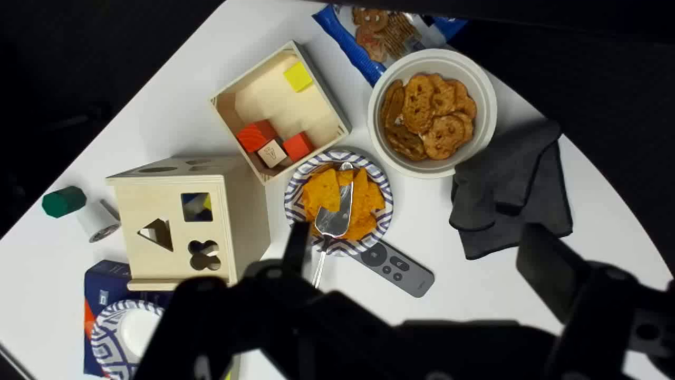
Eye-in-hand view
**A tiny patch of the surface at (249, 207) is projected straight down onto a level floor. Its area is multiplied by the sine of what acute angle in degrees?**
0 degrees.

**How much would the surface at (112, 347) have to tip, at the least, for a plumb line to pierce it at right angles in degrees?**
52 degrees.

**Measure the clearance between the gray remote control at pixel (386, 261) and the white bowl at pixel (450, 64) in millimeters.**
122 mm.

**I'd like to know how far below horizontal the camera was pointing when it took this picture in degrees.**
74 degrees.

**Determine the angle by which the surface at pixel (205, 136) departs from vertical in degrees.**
90 degrees.

